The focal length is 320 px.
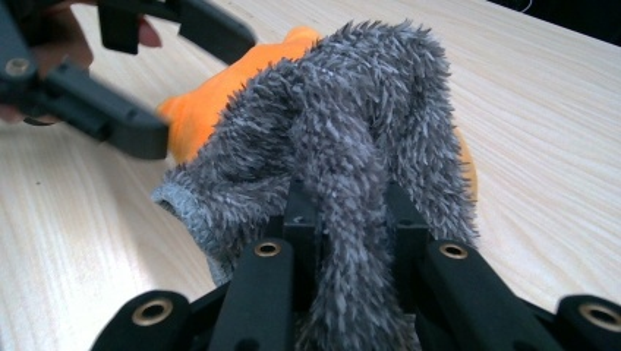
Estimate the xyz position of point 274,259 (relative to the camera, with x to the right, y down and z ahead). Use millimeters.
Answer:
(-7, 17, 65)

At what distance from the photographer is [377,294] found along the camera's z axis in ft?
0.242

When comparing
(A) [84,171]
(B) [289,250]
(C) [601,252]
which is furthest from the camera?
(A) [84,171]

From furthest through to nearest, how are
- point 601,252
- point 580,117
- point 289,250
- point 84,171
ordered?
point 580,117 → point 84,171 → point 601,252 → point 289,250

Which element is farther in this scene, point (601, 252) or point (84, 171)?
point (84, 171)

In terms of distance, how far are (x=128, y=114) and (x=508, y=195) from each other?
22.7 centimetres

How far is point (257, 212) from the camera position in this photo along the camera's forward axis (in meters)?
0.092

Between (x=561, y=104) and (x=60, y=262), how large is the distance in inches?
15.80

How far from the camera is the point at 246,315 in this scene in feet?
0.168

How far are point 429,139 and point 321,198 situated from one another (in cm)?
4.0

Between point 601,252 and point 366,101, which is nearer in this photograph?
point 366,101

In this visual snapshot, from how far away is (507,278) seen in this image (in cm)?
17.5

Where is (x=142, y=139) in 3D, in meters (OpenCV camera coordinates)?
(-0.058, -0.012, 0.110)

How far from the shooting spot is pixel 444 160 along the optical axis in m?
0.097

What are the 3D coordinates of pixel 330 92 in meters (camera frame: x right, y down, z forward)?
(0.005, -0.022, 0.086)

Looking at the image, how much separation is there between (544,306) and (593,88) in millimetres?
263

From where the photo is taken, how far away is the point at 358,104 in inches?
3.48

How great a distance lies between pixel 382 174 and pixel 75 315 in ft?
0.541

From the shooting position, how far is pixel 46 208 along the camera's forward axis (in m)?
0.193

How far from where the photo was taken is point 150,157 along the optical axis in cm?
10.7

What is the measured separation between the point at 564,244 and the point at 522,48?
0.270m

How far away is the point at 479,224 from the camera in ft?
0.650

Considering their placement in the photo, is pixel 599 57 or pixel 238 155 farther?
pixel 599 57
